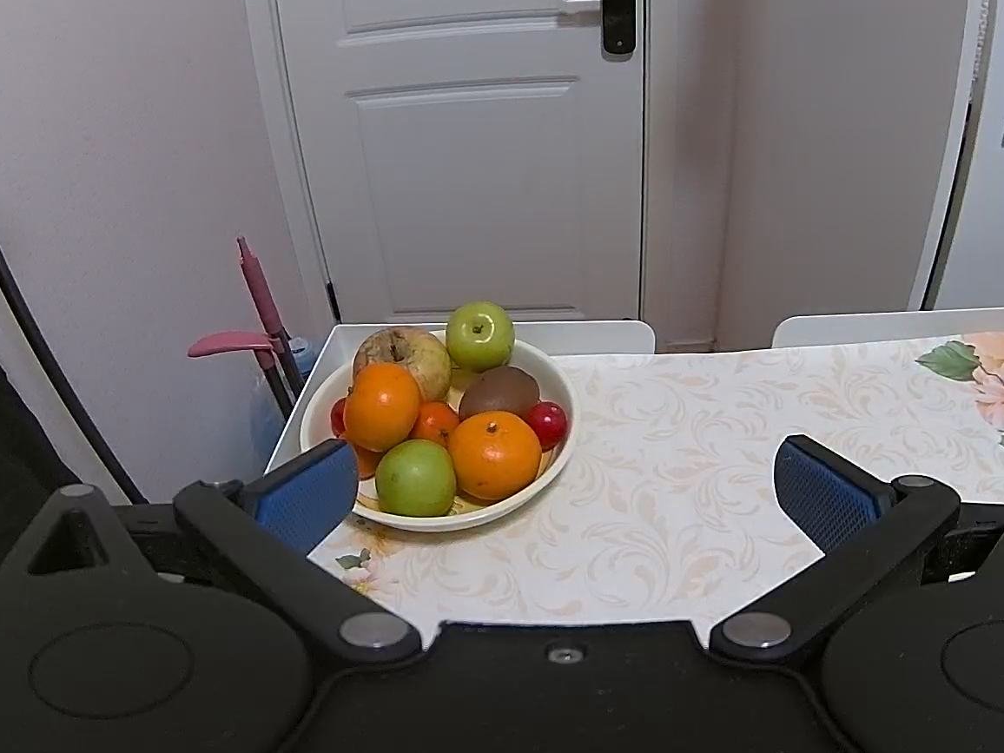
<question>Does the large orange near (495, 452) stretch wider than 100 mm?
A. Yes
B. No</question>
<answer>B.</answer>
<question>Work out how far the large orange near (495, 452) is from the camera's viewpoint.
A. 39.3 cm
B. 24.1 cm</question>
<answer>A.</answer>
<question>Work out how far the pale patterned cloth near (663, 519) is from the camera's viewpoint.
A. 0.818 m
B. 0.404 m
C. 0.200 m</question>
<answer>B.</answer>
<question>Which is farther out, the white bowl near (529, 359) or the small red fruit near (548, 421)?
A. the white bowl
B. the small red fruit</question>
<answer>A.</answer>
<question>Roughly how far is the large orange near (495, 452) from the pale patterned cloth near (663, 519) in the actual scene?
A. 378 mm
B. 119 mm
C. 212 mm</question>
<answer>B.</answer>
